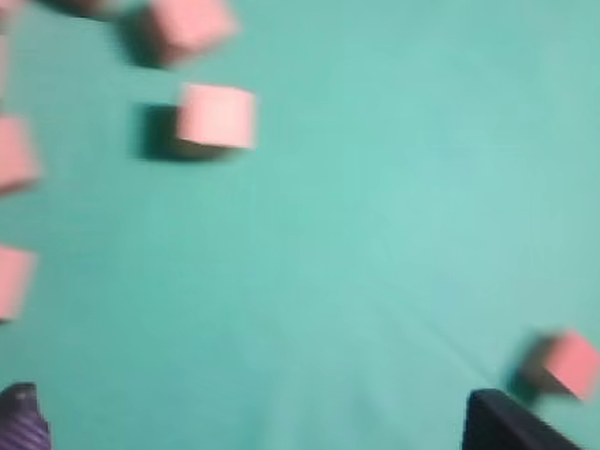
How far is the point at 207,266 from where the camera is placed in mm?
349

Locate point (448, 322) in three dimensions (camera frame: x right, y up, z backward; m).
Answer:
(0.087, -0.057, -0.399)

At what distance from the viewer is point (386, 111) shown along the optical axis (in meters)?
0.409

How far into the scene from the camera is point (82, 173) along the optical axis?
1.087ft

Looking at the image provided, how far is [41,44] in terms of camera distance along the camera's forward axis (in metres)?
0.335

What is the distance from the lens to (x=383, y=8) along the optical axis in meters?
0.421

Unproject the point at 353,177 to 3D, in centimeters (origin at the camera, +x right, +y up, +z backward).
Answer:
(3.1, 2.8, -39.2)

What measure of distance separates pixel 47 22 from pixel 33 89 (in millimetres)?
37

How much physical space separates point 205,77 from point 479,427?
297 mm

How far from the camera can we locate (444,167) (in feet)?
1.373

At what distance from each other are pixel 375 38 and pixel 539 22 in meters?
0.131

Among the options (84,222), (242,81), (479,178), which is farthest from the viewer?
(479,178)

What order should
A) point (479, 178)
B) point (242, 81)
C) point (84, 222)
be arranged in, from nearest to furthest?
point (84, 222)
point (242, 81)
point (479, 178)

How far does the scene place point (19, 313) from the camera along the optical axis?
0.310 m

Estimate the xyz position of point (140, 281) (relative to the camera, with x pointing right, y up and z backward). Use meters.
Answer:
(-0.081, -0.028, -0.334)

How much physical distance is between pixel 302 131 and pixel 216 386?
0.490 ft

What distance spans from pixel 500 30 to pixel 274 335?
0.256 meters

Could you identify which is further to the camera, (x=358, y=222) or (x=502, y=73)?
(x=502, y=73)

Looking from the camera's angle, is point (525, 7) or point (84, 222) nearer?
point (84, 222)

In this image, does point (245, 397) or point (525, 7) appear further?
point (525, 7)

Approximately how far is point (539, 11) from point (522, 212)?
0.144 m

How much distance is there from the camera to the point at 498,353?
408 mm

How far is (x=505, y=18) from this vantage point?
45.9 centimetres
